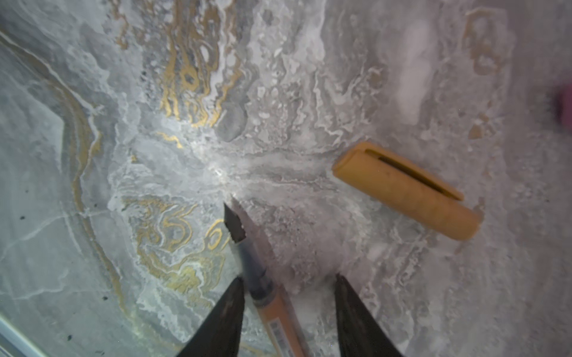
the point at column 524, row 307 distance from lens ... 9.7 cm
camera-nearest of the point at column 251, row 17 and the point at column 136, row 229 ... The point at column 251, row 17
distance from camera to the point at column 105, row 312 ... 10.4 cm
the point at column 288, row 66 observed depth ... 7.5 cm
